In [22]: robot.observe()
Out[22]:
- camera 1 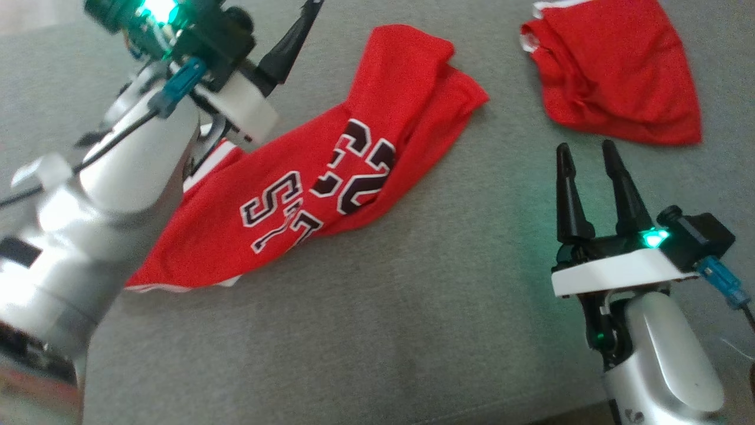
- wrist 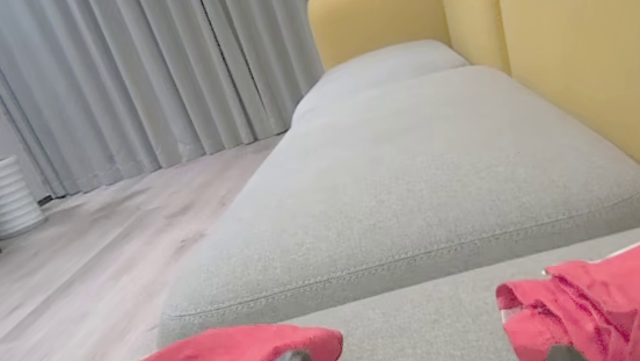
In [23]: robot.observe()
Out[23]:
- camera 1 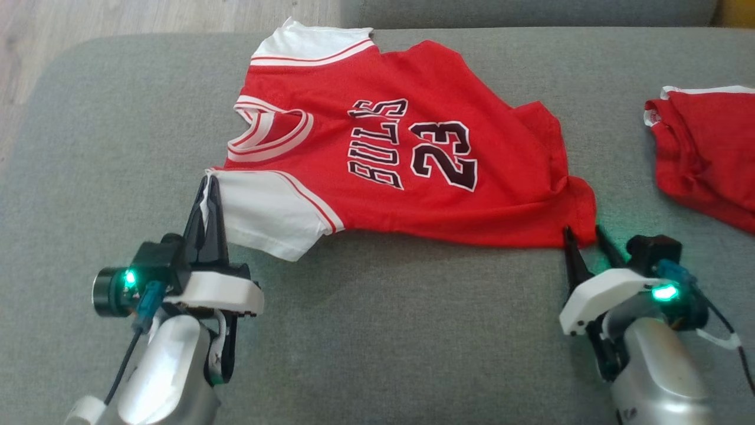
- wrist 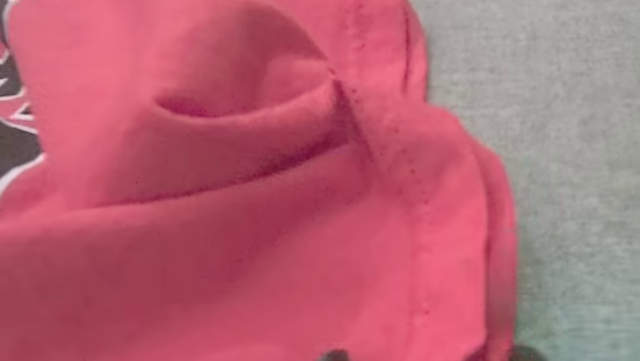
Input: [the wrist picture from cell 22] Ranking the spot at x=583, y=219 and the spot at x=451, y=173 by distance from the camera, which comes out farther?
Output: The spot at x=451, y=173.
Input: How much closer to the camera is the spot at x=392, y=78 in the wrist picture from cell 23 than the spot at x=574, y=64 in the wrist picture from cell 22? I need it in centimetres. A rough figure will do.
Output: 70 cm.
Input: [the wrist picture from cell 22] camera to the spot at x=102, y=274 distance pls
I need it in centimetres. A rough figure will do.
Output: 207 cm.
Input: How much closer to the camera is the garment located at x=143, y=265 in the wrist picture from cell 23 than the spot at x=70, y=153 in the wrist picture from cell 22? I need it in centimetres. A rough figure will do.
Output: 383 cm.
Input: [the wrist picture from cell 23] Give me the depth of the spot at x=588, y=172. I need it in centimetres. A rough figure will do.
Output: 12 cm.
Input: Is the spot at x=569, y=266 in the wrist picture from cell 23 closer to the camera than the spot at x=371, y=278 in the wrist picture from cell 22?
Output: Yes.
